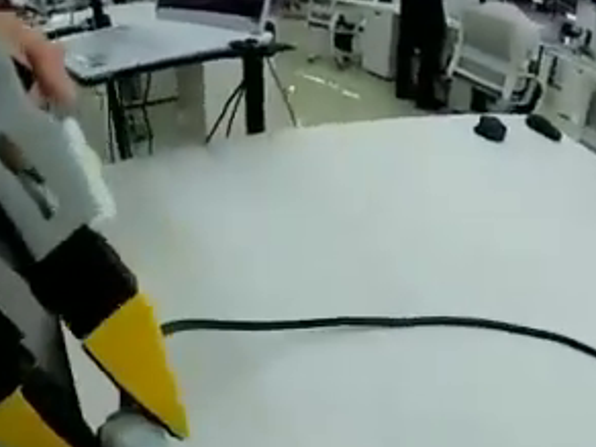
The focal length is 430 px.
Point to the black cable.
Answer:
[452, 323]

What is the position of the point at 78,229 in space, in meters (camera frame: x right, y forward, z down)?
(-0.054, 0.098, 0.000)

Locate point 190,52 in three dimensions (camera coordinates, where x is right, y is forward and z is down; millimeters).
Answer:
(-117, 487, -213)

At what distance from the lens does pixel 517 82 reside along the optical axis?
8.177ft

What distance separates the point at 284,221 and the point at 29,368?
0.351 meters

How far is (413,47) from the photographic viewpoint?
11.249 feet

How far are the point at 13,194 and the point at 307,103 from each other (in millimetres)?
3375

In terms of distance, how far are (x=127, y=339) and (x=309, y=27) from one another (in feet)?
17.228

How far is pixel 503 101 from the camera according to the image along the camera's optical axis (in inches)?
102.93

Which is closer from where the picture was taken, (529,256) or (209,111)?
(529,256)

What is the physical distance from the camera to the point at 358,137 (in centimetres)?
66.9

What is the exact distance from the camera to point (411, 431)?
25.6cm

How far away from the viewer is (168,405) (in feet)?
0.358

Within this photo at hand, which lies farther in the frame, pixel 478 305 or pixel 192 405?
pixel 478 305

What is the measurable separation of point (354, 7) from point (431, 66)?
140.4cm

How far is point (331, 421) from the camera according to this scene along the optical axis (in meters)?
0.257

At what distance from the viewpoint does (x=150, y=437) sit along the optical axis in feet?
0.354

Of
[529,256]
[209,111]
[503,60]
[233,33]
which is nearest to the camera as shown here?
[529,256]
